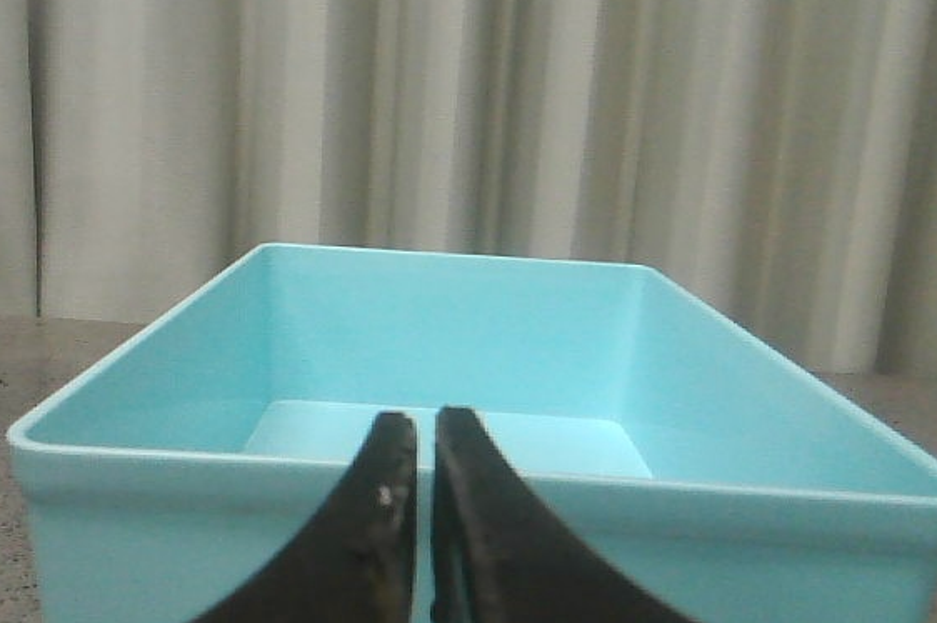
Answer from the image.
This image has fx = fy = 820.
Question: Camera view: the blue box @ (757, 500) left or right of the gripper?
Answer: right

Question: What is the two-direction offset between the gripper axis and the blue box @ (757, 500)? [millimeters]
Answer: right: 81 millimeters, down: 47 millimeters

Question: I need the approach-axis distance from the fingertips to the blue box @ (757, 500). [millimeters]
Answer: 67 millimeters

